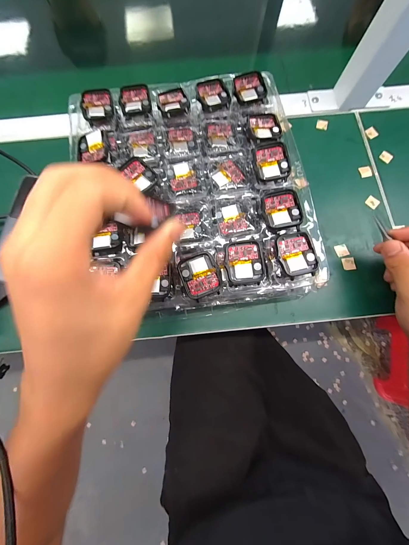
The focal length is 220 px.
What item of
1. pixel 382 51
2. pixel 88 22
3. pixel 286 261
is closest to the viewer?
pixel 286 261

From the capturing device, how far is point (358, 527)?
0.970 feet

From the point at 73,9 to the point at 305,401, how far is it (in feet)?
4.636

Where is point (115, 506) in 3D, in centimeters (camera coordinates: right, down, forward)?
(-29.2, 76.2, 75.5)

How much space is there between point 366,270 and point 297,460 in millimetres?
287

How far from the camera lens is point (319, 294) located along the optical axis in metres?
0.288

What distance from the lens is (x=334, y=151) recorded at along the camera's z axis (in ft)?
1.062

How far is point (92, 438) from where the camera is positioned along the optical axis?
0.826m

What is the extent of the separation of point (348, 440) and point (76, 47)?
144.6cm

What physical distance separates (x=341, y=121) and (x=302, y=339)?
83.1 cm

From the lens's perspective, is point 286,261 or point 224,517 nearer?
point 286,261

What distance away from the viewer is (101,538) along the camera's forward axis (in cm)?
70.9

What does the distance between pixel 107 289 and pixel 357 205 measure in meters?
0.337

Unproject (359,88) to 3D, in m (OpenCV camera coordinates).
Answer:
(0.210, -0.252, 0.303)

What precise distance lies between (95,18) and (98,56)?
10.9 cm

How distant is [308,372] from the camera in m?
0.940

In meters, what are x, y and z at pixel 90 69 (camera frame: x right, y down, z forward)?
(-0.473, -0.842, 0.875)

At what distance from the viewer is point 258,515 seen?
29.7 centimetres

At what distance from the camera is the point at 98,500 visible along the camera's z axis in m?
0.762

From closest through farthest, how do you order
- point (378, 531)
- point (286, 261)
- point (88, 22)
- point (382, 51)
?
point (286, 261)
point (382, 51)
point (378, 531)
point (88, 22)

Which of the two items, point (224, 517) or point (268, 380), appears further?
point (268, 380)

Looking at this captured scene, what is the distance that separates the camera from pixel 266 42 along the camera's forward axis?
0.601m

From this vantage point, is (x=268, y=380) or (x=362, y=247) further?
(x=268, y=380)
